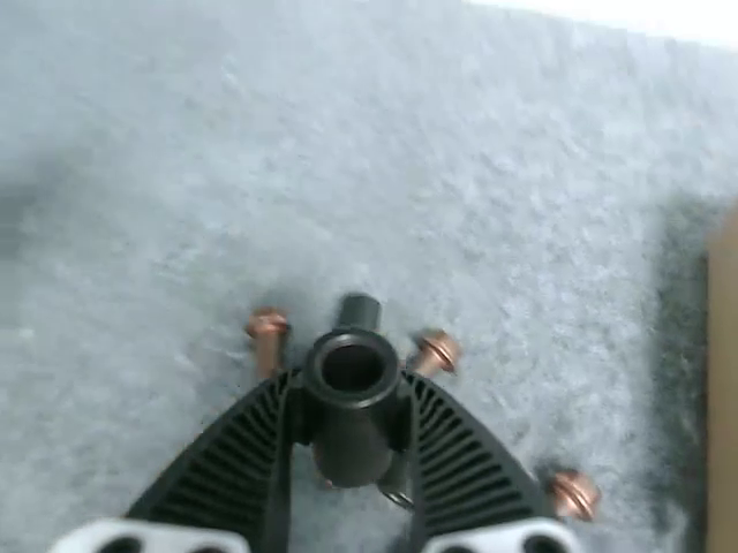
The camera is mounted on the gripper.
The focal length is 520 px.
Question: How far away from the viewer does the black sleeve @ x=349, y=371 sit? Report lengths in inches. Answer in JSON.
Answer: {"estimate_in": 4.6}

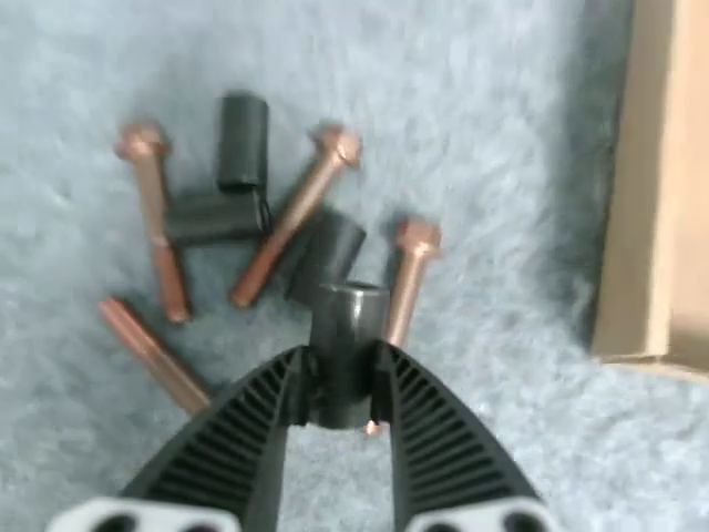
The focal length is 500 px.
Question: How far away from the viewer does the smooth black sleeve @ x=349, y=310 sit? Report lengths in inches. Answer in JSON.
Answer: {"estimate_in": 4.9}

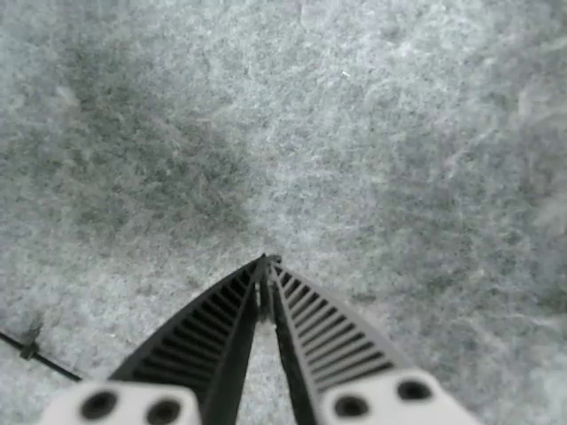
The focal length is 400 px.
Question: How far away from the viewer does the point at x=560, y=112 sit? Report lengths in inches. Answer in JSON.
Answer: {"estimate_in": 6.0}

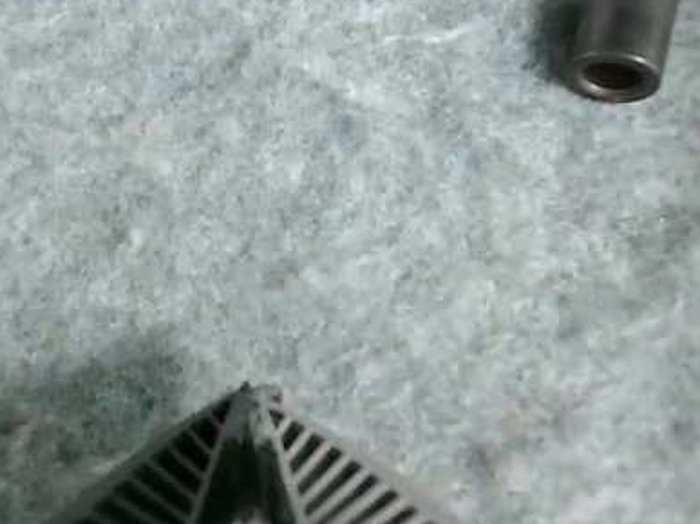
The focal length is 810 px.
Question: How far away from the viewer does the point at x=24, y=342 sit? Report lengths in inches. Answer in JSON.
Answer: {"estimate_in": 5.8}

